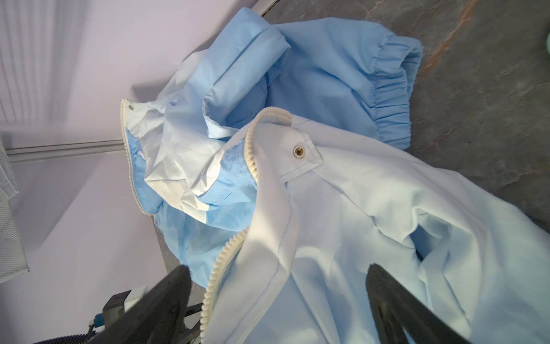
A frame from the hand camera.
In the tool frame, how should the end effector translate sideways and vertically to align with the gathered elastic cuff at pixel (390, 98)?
11.1 cm to the right / 5.8 cm up
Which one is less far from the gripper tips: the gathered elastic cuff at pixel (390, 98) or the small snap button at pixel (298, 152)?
the small snap button
